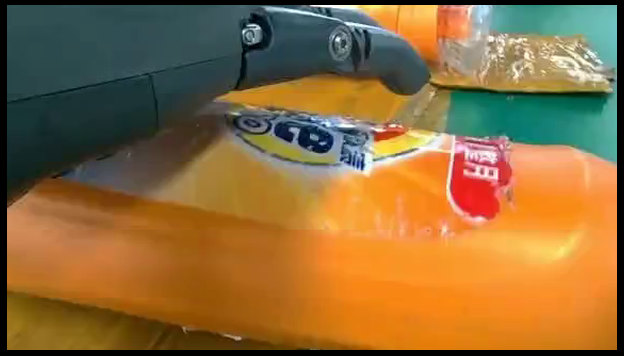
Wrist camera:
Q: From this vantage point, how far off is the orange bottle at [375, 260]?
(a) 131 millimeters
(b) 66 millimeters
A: (a)
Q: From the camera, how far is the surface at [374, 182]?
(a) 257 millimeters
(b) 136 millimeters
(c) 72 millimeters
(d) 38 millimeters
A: (b)
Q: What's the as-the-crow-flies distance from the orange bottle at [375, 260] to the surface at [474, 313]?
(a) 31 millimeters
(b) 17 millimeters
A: (a)
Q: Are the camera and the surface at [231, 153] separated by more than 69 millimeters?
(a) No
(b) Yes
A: (b)
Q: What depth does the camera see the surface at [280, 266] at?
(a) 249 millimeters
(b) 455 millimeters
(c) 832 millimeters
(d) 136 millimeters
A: (d)
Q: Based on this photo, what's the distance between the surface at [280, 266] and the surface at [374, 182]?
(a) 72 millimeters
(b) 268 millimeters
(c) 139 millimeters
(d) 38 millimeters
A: (d)
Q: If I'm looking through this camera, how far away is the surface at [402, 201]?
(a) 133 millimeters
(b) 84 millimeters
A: (a)
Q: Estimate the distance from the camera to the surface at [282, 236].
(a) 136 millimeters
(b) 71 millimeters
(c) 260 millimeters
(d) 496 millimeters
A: (a)
